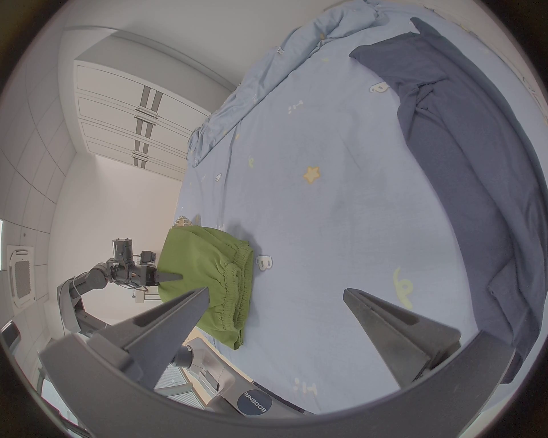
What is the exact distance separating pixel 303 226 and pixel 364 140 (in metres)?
0.181

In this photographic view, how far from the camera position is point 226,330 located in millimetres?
261

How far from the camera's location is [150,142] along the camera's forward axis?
127.3cm

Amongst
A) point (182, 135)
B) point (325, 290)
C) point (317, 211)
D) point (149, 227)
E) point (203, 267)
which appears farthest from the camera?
point (149, 227)

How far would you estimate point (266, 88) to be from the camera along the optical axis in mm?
469

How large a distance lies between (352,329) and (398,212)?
0.550 feet

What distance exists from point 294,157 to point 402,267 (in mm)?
279

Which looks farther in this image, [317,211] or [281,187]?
[281,187]

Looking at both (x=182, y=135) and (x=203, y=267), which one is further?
(x=182, y=135)

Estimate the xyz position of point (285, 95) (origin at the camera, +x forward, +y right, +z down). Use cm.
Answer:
(39.3, 3.9, -40.0)

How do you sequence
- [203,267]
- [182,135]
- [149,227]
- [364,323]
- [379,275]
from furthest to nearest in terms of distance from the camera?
[149,227]
[182,135]
[203,267]
[379,275]
[364,323]

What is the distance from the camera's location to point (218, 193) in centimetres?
54.2

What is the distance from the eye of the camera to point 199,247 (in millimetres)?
310

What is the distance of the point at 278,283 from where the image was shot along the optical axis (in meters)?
0.261

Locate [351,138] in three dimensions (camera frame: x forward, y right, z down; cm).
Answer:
(22.0, 13.6, -14.1)

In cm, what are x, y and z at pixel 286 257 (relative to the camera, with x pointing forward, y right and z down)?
(26.3, 2.3, 7.0)

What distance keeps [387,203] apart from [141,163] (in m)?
2.649

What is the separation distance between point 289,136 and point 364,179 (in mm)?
221

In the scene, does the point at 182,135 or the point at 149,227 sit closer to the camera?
the point at 182,135

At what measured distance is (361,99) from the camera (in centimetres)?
21.2

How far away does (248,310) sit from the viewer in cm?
29.6

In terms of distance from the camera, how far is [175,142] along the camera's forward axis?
1.353 m

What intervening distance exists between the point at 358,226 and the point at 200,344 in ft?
2.069
